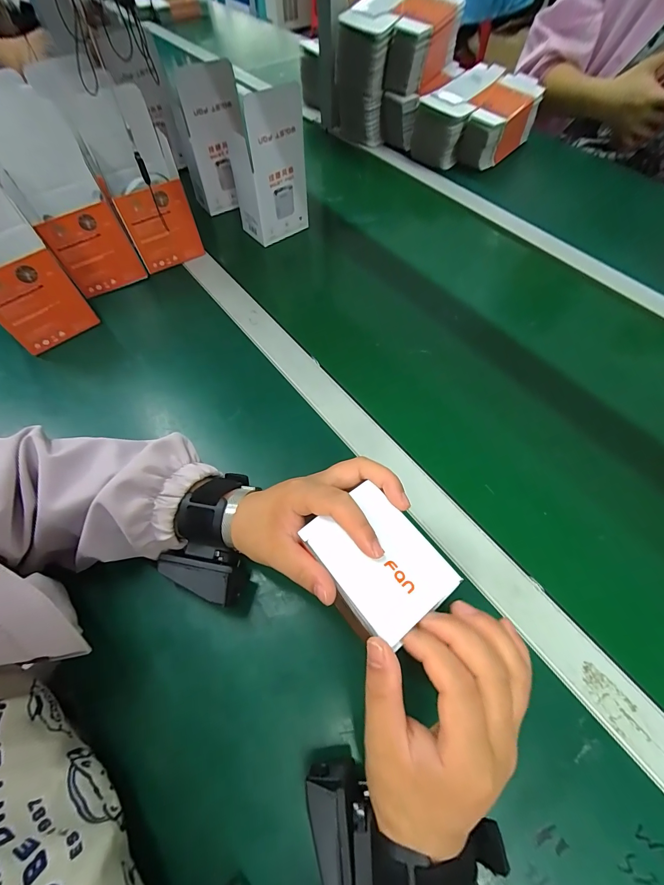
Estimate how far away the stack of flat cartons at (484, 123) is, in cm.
69.1
